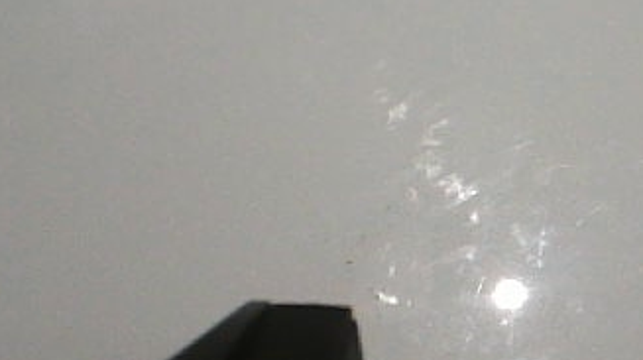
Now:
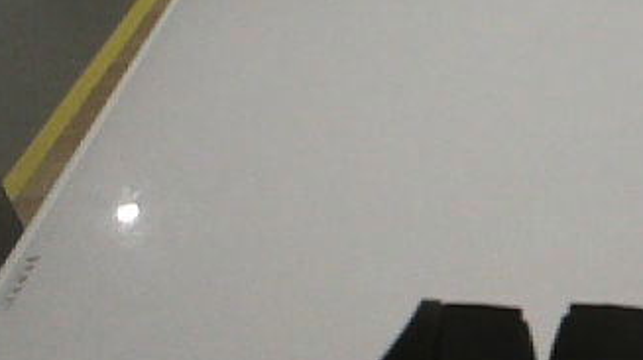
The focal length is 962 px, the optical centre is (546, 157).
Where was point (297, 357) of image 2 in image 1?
[217, 159]
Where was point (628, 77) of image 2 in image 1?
out of view
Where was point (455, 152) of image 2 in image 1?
out of view
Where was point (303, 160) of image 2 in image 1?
out of view
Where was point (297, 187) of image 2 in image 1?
out of view
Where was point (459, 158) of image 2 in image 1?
out of view
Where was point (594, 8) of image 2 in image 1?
out of view
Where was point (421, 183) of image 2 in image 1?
out of view
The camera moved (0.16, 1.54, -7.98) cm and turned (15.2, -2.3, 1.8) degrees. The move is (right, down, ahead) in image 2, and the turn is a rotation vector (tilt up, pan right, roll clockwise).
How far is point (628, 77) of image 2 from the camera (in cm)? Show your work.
In image 1: out of view, so can't triangulate
Depth ≈ 67.7 cm
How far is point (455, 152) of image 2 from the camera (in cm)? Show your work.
In image 1: out of view, so can't triangulate
Depth ≈ 62.6 cm
